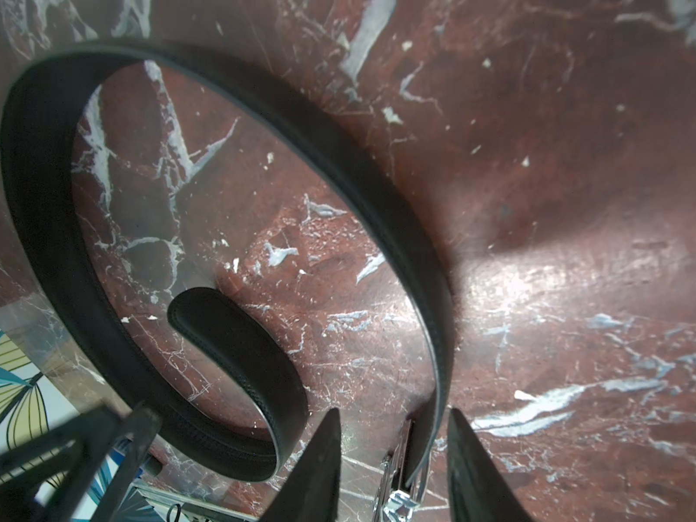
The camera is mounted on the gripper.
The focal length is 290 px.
Q: fingertip offset to the belt at (52, 89) in gripper frame in metres? Positive means right and up and forward.

[-0.181, +0.092, +0.111]

